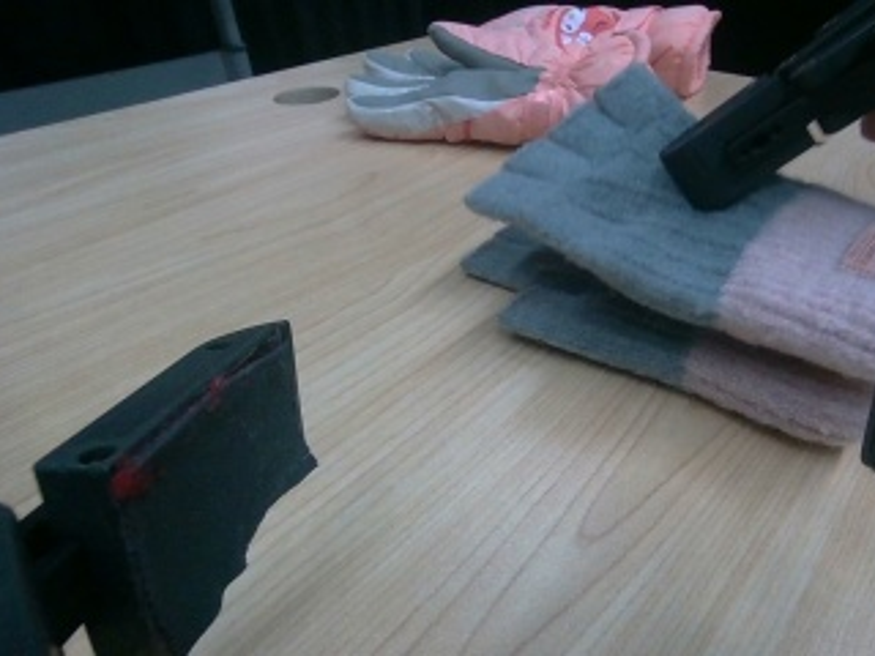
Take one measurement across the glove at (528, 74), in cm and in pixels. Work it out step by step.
Physical size ≈ 24.2 cm
Edge pixels: (349, 103), (705, 47)
Size in the image = sqrt((705 - 349)^2 + (103 - 47)^2) = 360 px
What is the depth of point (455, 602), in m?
0.13
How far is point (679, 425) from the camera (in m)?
0.18
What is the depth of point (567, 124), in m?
0.22
